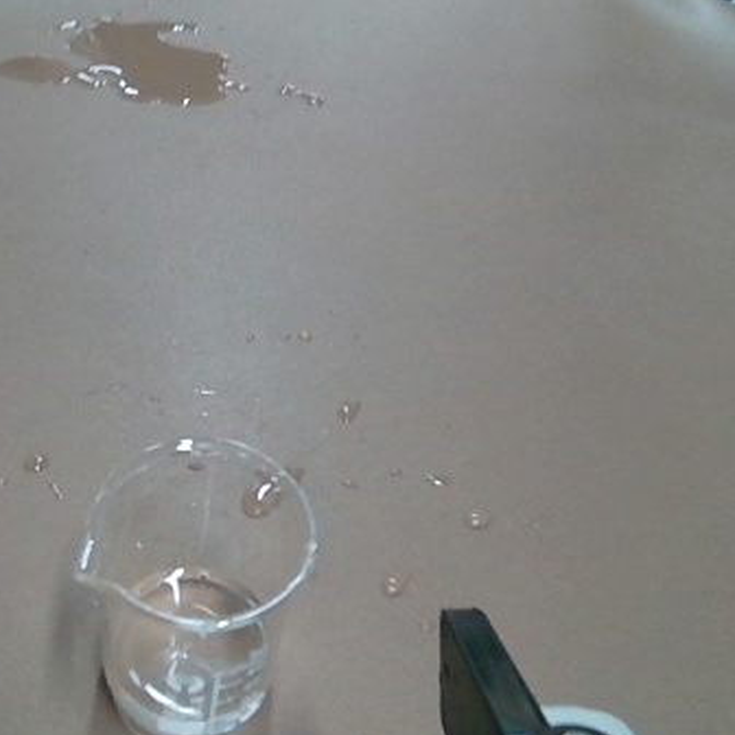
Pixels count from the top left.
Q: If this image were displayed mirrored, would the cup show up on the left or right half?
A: right
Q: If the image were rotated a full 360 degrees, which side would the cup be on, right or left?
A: left
